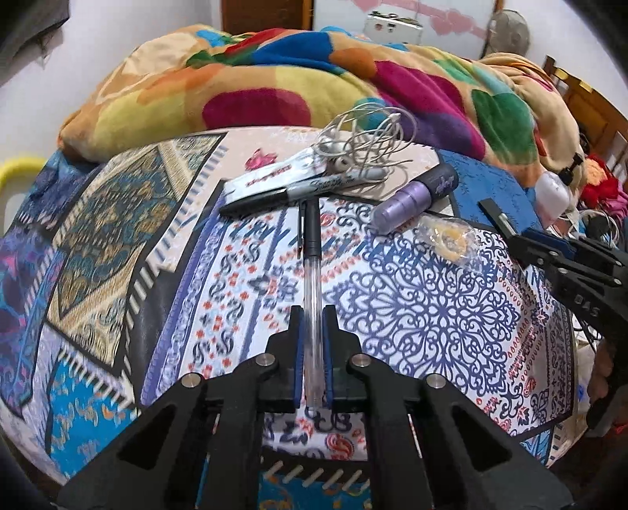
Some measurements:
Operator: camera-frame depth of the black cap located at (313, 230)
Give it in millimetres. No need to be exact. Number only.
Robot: 147
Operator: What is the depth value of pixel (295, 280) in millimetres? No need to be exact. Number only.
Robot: 135
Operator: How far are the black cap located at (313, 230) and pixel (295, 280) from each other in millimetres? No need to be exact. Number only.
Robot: 33
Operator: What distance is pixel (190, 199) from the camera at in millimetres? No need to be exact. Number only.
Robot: 166
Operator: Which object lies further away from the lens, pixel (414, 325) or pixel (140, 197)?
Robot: pixel (140, 197)
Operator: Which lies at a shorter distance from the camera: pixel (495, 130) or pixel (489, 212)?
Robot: pixel (489, 212)
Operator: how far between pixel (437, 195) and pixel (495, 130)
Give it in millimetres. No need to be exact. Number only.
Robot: 257
